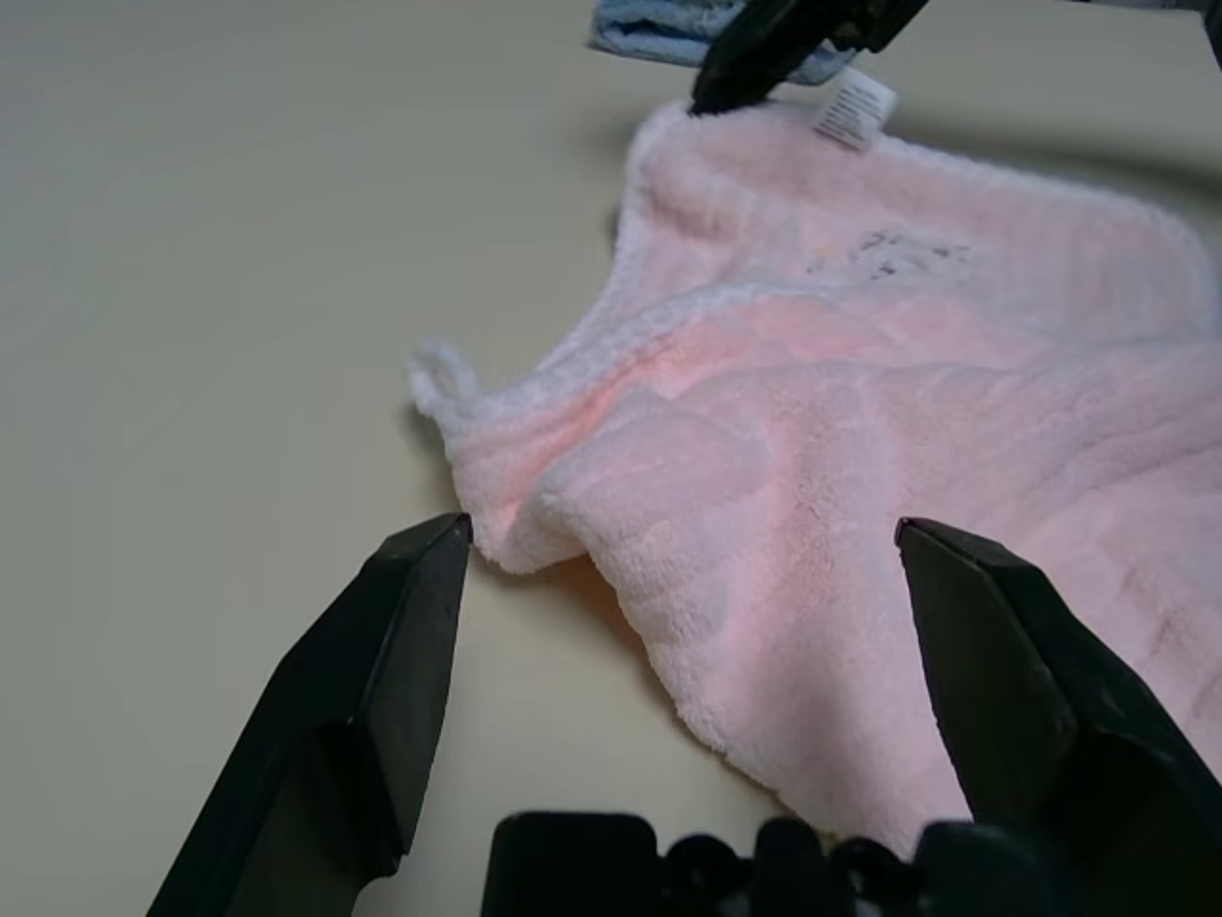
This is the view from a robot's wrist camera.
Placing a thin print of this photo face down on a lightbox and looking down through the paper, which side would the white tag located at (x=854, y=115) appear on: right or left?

Left.

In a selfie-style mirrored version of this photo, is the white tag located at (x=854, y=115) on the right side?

No.

